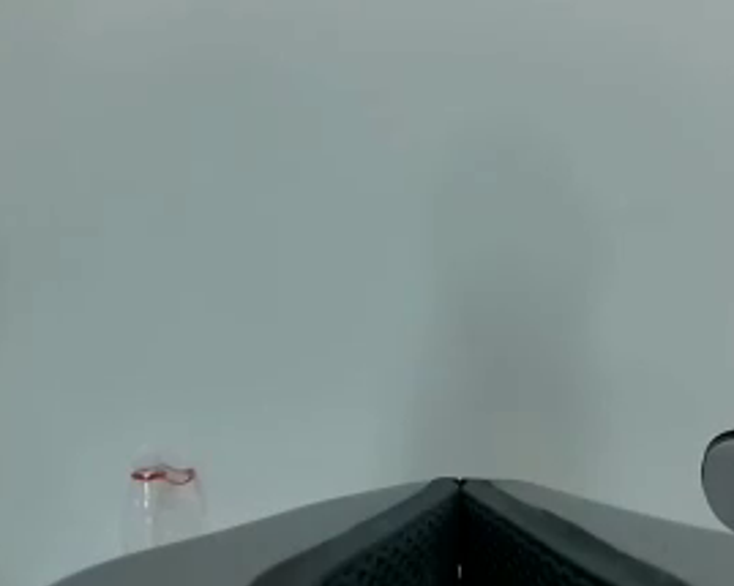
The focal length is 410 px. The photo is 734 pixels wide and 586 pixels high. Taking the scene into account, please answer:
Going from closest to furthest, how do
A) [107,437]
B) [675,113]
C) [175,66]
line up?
[675,113], [107,437], [175,66]

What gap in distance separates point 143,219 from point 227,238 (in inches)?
5.22

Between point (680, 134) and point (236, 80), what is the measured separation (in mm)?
587

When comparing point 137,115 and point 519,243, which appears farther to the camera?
point 137,115

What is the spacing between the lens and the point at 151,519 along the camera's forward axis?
15.81 inches

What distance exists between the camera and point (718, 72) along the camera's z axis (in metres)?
0.40

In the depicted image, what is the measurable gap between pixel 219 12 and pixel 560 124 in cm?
52.6

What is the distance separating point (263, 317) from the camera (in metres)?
0.47

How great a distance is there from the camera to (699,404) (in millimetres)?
356

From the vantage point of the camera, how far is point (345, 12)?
20.09 inches

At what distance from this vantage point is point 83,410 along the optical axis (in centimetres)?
49.7

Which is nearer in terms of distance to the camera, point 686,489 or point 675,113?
point 686,489

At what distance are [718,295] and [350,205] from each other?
1.453 ft

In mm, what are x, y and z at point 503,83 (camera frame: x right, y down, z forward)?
(160, -260, 451)

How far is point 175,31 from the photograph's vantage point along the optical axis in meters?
0.56

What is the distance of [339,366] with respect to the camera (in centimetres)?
44.2

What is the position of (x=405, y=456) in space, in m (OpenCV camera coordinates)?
(0.036, 0.172, 0.417)

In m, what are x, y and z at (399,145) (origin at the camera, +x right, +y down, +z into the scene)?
(0.035, -0.172, 0.464)

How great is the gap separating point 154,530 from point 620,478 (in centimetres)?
50.1

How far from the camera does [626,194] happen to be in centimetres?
40.4

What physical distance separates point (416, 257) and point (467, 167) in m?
0.12

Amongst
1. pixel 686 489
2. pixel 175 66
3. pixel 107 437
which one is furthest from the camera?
pixel 175 66

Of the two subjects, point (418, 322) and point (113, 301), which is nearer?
point (418, 322)
